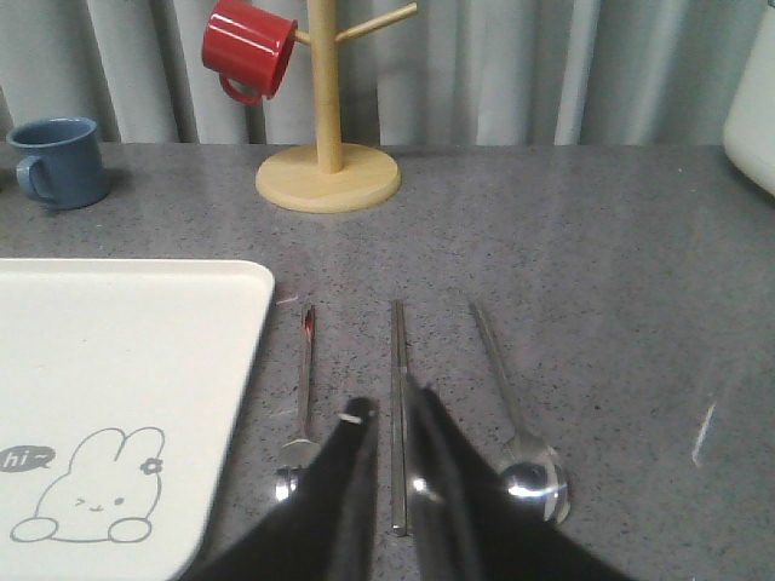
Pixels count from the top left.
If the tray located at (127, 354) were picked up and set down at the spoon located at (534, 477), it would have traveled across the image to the right.
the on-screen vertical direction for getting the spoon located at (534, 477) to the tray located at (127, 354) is up
